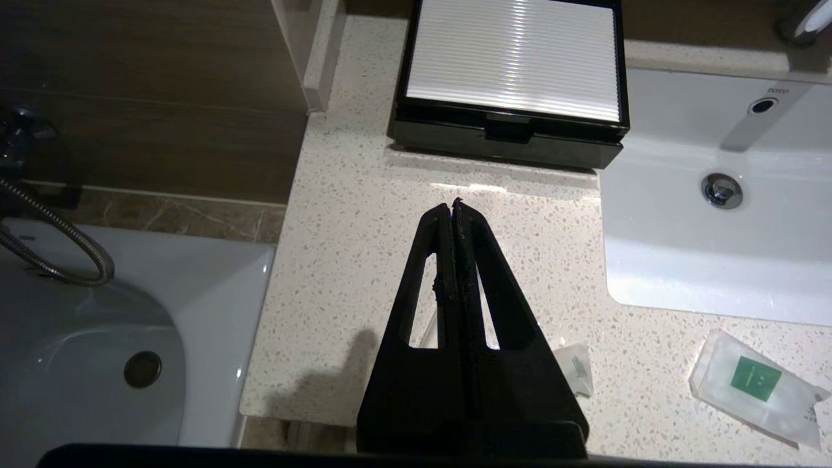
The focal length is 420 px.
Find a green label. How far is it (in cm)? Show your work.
Pixel: (755, 376)
Edges: (748, 394), (761, 363)
Apparent size = sqrt((761 - 748)**2 + (394 - 363)**2) = 34 px
Actual size ~ 2.7 cm
Distance from the camera = focal length * actual size / apparent size = 420 * 2.7 / 34 = 33.4 cm
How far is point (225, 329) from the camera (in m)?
0.599
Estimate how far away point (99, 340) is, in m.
0.964
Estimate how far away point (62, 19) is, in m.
0.366
